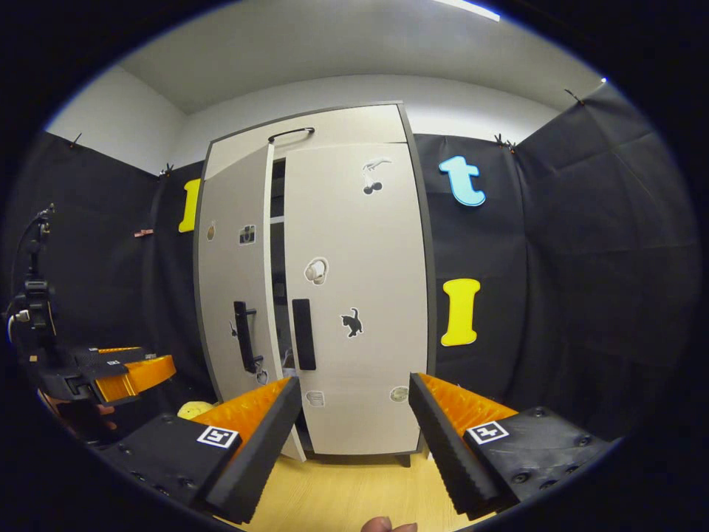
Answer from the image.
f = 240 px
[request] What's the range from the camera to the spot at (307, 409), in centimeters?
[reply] Somewhere near 42.8 centimeters.
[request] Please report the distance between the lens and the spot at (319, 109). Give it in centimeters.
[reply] 47.7 centimeters or so.
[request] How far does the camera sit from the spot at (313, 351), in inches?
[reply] Roughly 16.4 inches.
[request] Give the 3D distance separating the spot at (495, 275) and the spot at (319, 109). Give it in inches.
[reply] roughly 38.1 inches
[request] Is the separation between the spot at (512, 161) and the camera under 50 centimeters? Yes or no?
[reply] No
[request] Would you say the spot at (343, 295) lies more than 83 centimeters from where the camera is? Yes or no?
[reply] No
